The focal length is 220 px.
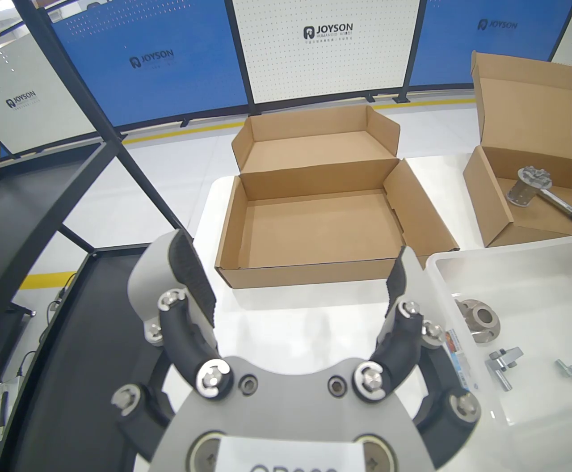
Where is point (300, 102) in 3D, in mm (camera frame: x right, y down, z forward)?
(156, -1220, 1897)

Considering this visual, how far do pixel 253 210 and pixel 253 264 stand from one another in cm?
12.6

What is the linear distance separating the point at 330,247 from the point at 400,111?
6.904ft

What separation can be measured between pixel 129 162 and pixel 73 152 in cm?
10.4

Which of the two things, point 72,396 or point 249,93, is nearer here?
point 72,396

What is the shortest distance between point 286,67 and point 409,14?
0.998 meters

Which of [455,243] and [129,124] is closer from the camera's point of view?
[455,243]

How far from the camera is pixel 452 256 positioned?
0.238m

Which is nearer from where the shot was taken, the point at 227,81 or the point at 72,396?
the point at 72,396

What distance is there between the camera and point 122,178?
5.117 feet

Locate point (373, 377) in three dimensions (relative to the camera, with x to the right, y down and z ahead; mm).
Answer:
(26, 40, 59)

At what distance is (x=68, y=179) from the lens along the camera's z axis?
0.349 metres

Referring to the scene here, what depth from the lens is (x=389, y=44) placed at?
5.264 ft

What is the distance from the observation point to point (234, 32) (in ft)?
4.831

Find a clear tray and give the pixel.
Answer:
(447, 263)

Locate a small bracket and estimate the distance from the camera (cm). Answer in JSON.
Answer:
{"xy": [502, 362], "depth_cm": 23.2}

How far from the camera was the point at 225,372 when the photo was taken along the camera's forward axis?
63 millimetres

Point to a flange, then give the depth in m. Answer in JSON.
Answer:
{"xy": [480, 318], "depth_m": 0.267}

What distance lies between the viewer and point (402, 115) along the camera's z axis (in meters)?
1.801

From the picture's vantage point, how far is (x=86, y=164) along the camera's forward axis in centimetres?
34.1
